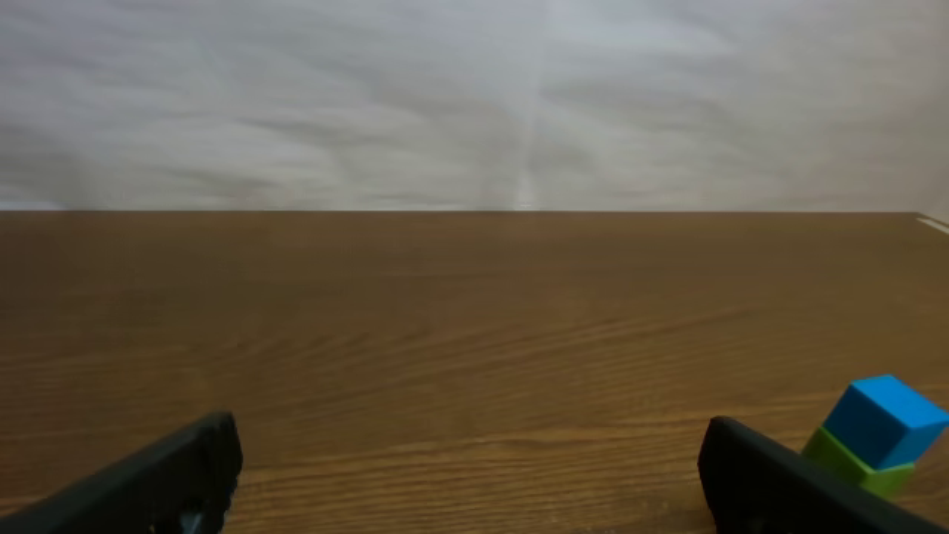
gripper-frame offset to the green cube at (853, 463)? [inches] Roughly is fine. Positive means right and up and forward.
[+7, -4, +4]
State the lateral offset of the blue cube at (888, 420) with respect to the gripper tips. [inches] Roughly is fine. Positive means right.
+7
Approach-axis distance from fingertips to the blue cube at (888, 420), please. [inches] Roughly is fine.
4
